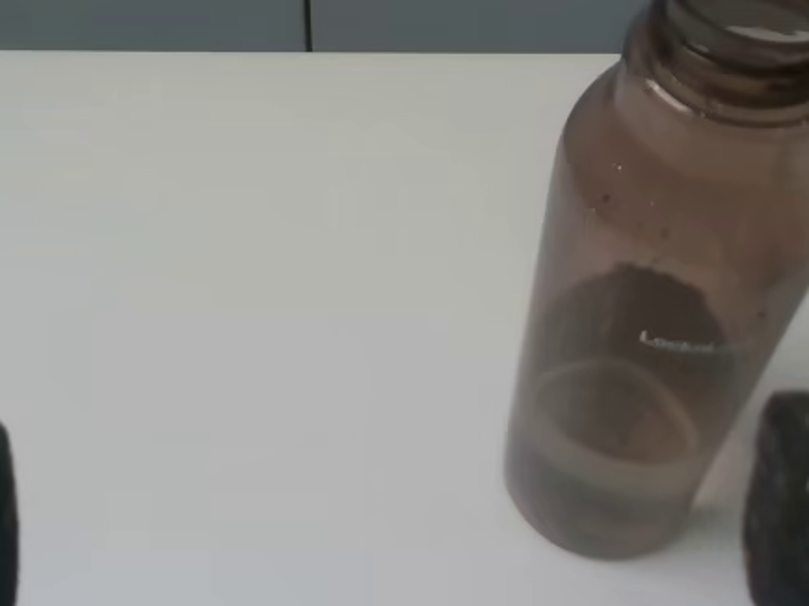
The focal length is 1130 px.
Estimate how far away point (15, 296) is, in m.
0.43
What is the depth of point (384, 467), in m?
0.38
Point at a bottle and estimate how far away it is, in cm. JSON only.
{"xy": [683, 257], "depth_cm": 24.9}
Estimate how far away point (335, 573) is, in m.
0.36
